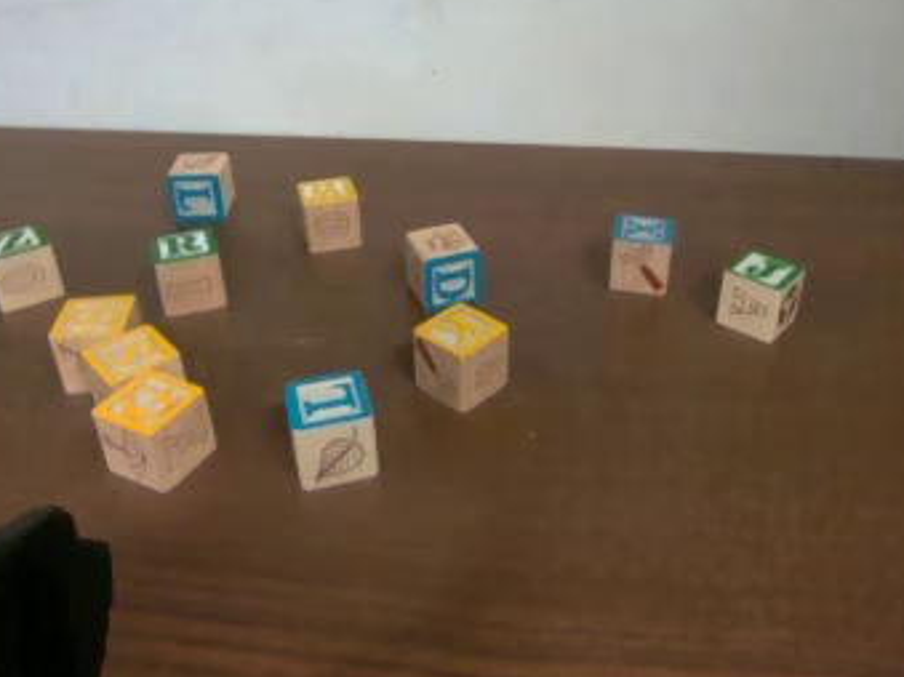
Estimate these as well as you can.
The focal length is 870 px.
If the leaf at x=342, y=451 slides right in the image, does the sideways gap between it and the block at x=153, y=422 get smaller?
No
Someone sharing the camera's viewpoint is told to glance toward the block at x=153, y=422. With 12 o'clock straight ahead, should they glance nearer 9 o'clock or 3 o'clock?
9 o'clock
